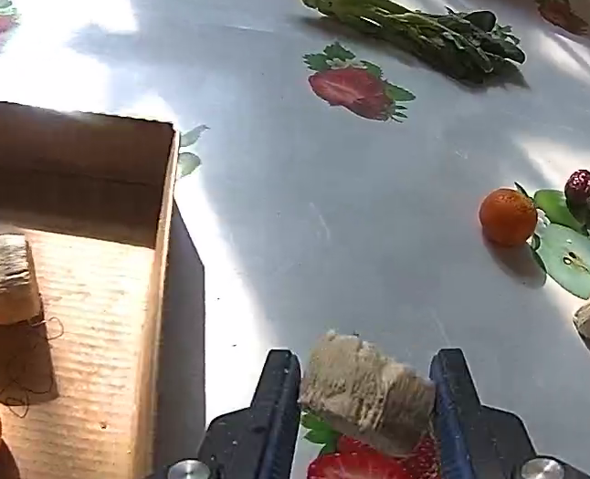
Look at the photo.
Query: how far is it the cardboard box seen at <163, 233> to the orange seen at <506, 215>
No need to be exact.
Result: 177 mm.
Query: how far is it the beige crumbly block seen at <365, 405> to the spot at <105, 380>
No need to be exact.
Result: 131 mm.
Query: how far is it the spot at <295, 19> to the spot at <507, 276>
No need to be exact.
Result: 261 mm.
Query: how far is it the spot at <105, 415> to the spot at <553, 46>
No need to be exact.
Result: 529 mm.
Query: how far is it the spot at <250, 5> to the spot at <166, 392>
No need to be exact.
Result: 322 mm.
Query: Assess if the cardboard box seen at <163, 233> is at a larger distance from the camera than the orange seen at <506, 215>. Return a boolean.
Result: False
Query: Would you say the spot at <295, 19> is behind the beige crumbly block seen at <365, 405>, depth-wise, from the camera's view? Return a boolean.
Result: True
